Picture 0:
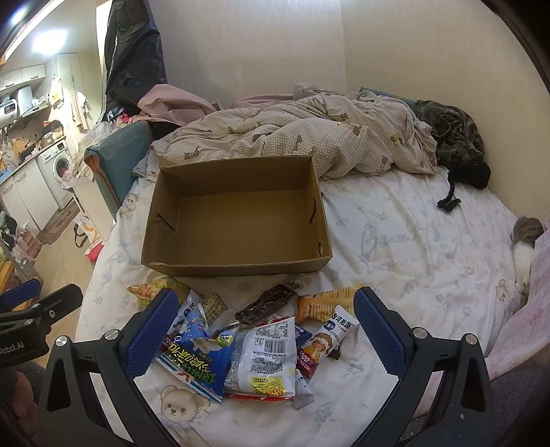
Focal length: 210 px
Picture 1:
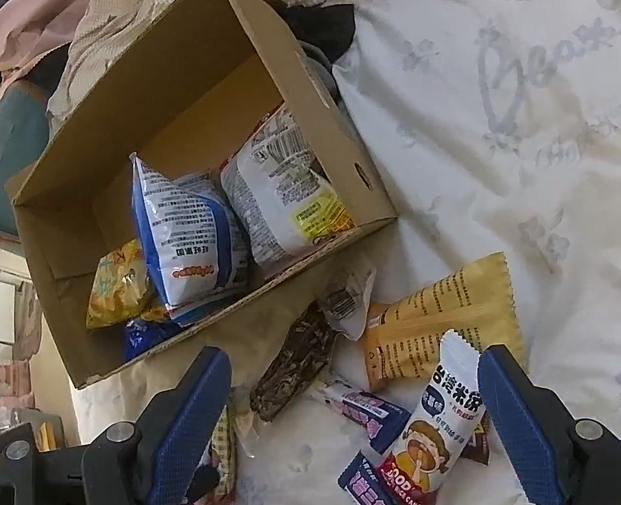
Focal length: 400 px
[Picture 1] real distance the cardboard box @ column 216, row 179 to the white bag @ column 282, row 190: 8.5 centimetres
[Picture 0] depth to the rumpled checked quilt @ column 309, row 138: 53.0 centimetres
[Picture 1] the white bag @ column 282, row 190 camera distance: 25.0 centimetres
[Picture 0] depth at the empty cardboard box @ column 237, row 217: 41.4 centimetres
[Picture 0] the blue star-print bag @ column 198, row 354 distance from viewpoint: 21.3 centimetres
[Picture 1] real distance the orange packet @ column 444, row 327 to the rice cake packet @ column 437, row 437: 5.6 centimetres
